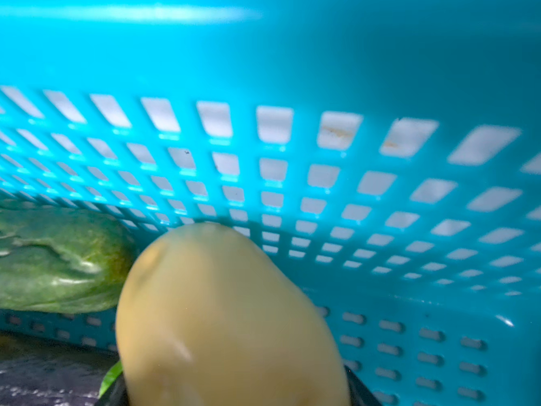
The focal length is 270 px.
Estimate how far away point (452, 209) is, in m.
0.063
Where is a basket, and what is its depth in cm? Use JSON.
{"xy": [376, 118], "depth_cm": 4.7}
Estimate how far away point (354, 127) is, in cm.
4.9
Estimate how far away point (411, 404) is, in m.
0.109
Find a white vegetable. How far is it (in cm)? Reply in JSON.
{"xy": [184, 336], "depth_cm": 6.8}
